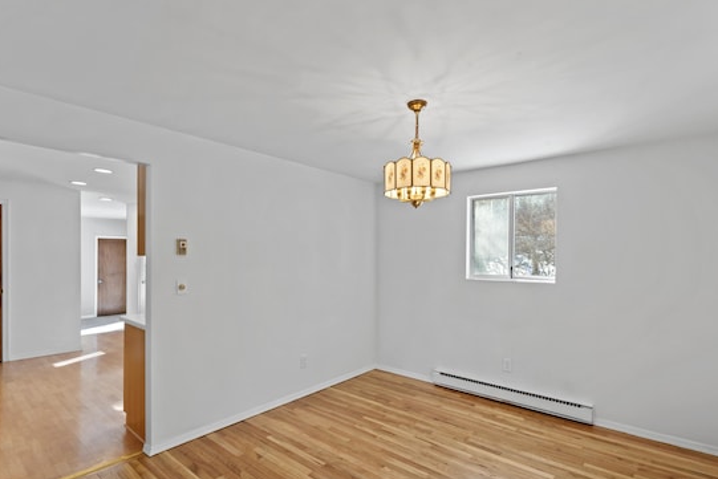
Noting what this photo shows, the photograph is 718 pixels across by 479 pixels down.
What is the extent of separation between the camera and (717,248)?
2643mm

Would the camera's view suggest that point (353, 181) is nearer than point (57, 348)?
Yes

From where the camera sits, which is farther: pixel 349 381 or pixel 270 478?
pixel 349 381

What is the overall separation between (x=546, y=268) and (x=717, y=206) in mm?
1332

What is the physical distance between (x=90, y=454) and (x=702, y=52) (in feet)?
14.4

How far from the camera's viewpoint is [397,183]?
85.4 inches

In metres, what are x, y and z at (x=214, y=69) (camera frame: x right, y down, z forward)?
(-0.73, -0.86, 1.93)

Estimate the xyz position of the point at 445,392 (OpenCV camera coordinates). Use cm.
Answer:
(94, 165, 391)

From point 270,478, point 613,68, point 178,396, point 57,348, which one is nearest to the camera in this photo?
point 613,68

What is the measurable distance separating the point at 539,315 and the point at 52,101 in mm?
4089

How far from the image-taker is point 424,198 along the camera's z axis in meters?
2.20

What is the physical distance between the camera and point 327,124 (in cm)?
267

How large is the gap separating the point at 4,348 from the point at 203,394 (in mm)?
3891

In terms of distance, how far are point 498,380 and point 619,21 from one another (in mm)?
3254

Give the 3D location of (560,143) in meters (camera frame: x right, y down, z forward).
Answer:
(1.67, -0.79, 3.01)

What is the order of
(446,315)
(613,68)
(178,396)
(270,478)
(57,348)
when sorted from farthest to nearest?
(57,348)
(446,315)
(178,396)
(270,478)
(613,68)

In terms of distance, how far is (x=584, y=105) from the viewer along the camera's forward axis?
2246 mm

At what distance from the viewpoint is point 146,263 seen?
2.79 metres

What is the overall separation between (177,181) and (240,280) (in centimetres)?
98

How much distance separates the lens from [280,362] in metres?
3.66

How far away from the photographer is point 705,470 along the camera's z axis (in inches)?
94.4

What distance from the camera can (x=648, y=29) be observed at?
1.49 metres

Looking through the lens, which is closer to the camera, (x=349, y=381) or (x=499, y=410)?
(x=499, y=410)
